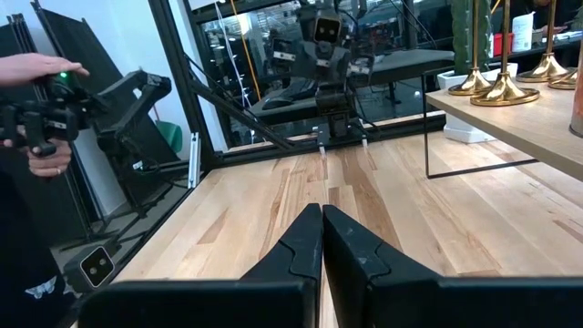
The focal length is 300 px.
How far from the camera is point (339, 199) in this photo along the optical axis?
20.07 inches

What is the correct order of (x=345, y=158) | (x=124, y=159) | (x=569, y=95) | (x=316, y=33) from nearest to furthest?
1. (x=569, y=95)
2. (x=316, y=33)
3. (x=345, y=158)
4. (x=124, y=159)

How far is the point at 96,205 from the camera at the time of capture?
104.20 inches

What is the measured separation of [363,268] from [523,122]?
285mm

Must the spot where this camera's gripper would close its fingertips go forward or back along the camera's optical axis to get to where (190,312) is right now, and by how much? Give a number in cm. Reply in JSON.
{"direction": "back", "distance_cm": 7.4}

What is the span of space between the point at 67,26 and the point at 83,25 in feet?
0.716

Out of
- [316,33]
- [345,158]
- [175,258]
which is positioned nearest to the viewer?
[175,258]

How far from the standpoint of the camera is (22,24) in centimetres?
209.8

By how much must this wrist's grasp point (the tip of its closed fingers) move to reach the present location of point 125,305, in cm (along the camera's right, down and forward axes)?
(-3.1, -0.2, -7.5)

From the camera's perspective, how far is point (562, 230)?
33.4cm

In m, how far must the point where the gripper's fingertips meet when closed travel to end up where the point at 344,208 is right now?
0.377

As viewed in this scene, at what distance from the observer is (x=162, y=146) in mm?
3250

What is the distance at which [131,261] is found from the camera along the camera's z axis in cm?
45.9

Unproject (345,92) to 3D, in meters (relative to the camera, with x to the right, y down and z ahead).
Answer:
(0.111, -0.172, 0.691)

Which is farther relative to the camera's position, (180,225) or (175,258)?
(180,225)

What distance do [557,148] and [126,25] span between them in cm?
365.8

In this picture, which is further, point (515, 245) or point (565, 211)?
point (565, 211)

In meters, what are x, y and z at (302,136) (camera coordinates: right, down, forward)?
(0.014, -0.091, 0.913)

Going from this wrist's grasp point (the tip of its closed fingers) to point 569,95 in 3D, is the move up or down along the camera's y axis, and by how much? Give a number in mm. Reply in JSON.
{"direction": "up", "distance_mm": 93}

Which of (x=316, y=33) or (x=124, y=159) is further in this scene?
(x=124, y=159)

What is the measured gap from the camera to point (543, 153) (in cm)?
21.5

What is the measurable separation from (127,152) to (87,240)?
2.305 metres

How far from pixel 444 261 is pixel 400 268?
31.4 centimetres

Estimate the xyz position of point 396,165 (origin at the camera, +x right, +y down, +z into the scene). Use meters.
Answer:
(0.197, -0.001, 0.589)

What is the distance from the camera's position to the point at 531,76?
0.397 m

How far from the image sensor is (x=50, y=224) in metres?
2.477

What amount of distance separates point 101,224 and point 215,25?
2477 mm
